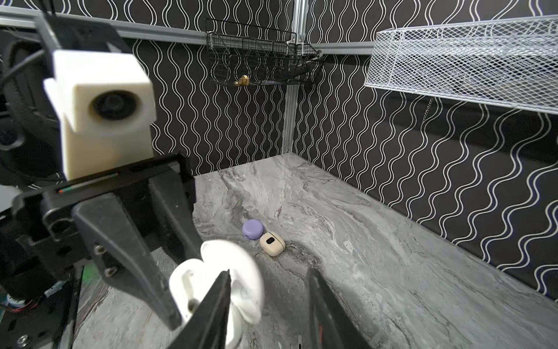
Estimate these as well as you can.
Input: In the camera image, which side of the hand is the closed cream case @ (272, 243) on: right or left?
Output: right
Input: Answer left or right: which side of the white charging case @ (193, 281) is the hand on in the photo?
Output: right
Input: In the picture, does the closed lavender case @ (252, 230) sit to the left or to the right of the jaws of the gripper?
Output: left
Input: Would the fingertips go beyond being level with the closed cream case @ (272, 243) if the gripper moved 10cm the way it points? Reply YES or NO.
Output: NO.
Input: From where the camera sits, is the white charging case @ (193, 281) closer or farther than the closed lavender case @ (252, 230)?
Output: closer
